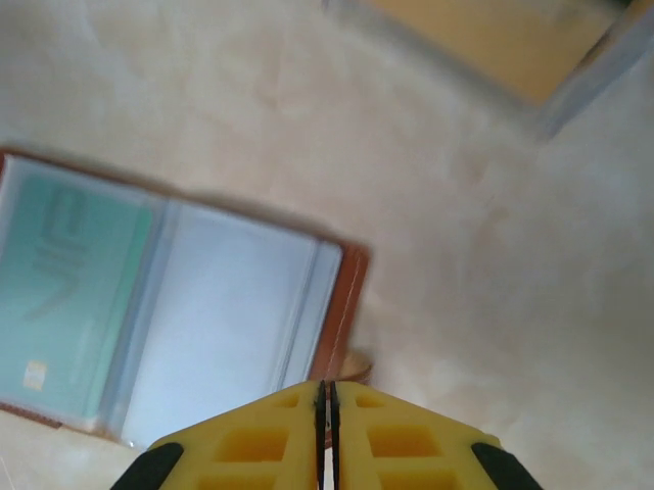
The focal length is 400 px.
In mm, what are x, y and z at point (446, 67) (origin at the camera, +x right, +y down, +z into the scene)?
(47, -72, 158)

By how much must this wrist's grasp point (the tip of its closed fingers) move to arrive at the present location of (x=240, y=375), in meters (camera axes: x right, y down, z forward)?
(-0.033, 0.012, 0.057)

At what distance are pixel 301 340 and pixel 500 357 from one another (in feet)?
0.257

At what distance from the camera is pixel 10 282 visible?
0.516 ft

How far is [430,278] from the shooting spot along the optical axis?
0.521 ft

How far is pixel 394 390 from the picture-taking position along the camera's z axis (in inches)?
6.27

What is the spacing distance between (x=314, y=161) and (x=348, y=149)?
15mm

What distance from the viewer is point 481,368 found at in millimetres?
158

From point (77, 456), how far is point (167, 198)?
0.375 feet

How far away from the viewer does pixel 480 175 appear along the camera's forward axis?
0.158 metres

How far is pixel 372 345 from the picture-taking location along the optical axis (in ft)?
0.524

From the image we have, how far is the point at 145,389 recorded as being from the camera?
0.153 metres

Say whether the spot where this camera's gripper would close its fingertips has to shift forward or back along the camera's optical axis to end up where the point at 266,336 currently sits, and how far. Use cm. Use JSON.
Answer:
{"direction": "forward", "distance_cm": 5.7}

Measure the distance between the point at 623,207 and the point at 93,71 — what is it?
0.725ft

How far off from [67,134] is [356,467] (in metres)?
0.175

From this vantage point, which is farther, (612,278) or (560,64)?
(612,278)

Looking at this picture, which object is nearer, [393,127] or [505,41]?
[505,41]

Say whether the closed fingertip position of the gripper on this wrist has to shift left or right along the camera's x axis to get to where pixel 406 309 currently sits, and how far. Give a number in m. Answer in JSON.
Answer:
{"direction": "right", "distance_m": 0.031}

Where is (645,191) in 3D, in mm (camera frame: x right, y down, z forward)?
(124, -23, 155)

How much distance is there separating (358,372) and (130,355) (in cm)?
8.8

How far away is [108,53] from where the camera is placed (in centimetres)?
16.5

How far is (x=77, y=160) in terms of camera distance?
16.6 cm

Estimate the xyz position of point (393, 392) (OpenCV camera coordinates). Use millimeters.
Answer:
(27, 57, 159)

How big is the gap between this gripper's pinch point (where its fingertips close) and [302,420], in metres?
0.023
